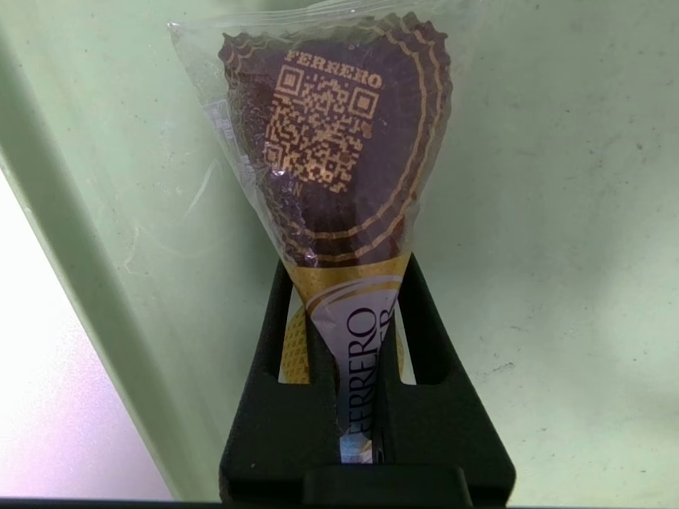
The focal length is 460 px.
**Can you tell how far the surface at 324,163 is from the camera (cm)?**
about 7.6cm

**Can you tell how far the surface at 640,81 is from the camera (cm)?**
about 11.1cm

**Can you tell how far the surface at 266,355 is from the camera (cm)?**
about 8.5cm

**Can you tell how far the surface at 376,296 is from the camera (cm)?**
about 8.2cm

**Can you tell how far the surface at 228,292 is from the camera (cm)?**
about 13.1cm

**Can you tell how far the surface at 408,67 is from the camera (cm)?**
about 7.6cm

